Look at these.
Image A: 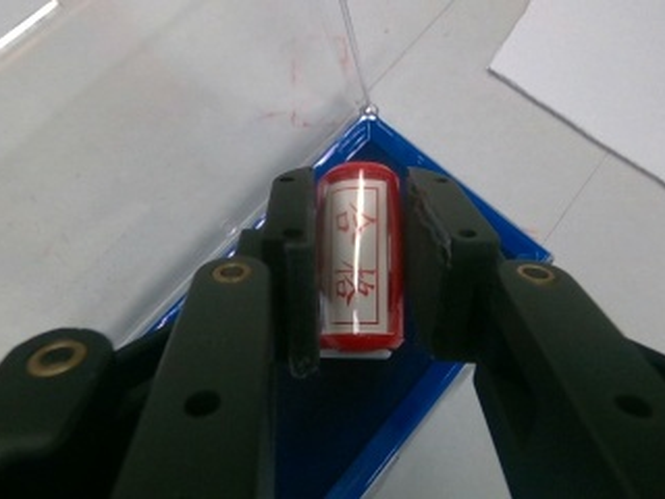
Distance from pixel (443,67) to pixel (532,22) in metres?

0.047 m

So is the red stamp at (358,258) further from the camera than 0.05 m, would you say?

yep

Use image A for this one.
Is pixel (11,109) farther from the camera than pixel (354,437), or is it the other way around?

pixel (11,109)

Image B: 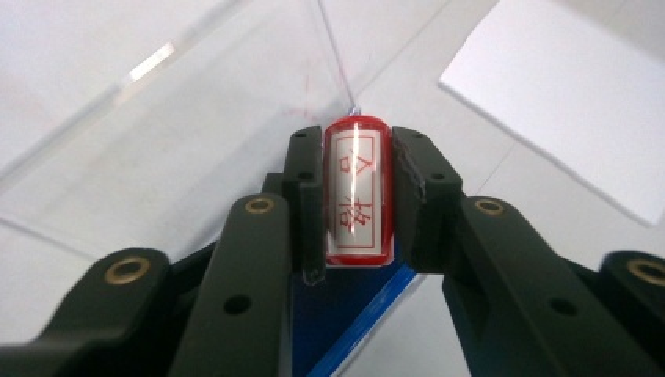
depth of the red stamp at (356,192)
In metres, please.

0.104 m

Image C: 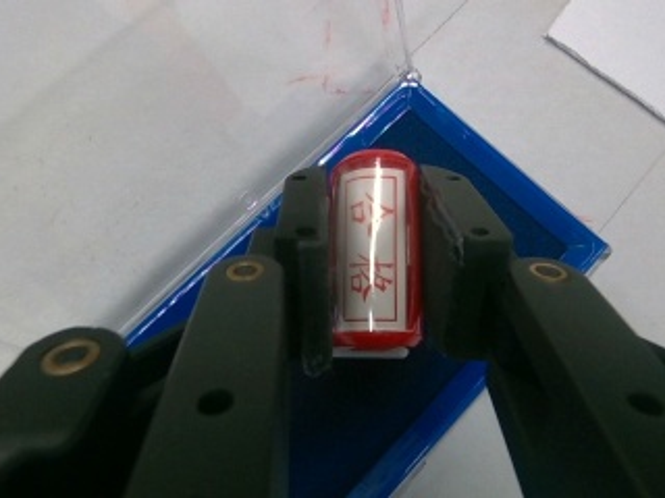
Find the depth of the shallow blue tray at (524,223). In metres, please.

0.138 m

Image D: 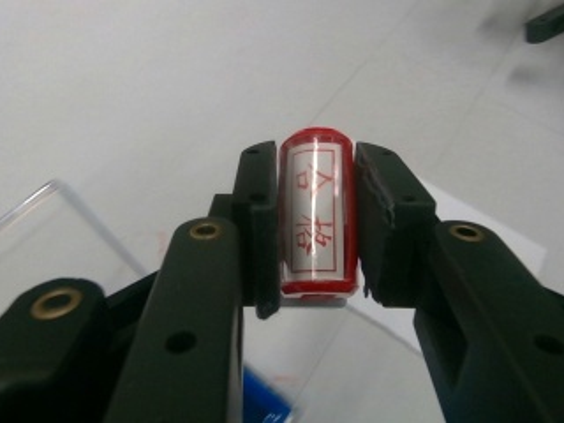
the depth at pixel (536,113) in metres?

0.295 m

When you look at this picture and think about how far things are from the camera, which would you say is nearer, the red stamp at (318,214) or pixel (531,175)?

the red stamp at (318,214)

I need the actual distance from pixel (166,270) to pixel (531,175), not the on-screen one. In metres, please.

0.281 m

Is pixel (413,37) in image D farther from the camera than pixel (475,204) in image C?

yep

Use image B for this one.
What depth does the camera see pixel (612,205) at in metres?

0.190 m

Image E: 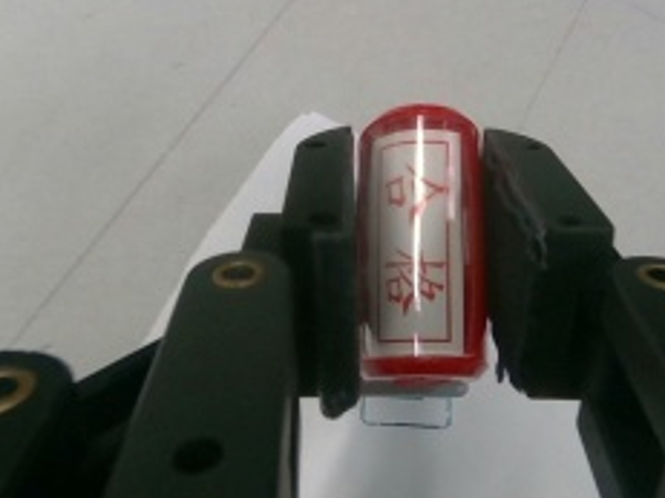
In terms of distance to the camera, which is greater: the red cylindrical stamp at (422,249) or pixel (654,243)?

pixel (654,243)

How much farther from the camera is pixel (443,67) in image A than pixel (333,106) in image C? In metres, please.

0.027 m

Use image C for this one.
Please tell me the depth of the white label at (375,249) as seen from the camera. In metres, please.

0.103 m

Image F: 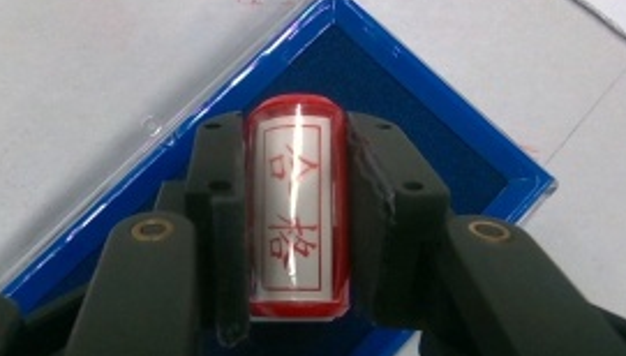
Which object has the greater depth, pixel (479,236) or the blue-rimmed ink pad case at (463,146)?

the blue-rimmed ink pad case at (463,146)

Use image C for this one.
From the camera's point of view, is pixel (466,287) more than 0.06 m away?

yep

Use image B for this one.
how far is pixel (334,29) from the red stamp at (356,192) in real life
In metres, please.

0.161 m

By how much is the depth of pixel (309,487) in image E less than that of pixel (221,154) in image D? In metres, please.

0.102 m

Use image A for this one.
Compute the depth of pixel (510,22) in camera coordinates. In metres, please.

0.196 m

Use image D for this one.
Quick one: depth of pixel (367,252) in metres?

0.098 m

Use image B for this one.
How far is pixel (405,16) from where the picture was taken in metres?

0.228 m

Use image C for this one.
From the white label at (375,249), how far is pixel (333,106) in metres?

0.079 m

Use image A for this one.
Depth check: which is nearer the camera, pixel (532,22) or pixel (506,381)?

pixel (506,381)

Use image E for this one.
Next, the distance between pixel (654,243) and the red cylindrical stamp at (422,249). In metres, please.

0.121 m

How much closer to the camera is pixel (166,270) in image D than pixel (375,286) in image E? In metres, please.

0.036 m

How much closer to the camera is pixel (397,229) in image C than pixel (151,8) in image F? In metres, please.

0.054 m

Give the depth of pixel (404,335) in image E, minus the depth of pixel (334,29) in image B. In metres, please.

-0.125 m

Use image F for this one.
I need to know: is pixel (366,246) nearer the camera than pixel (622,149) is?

yep

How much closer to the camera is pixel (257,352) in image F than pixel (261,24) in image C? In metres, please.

0.046 m

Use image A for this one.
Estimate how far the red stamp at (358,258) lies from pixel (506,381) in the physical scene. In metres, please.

0.042 m

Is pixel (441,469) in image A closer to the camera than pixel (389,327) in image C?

nope

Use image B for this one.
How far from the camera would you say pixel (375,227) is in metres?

0.103 m

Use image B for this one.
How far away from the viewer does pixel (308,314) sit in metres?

0.160 m

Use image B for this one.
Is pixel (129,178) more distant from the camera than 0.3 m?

nope

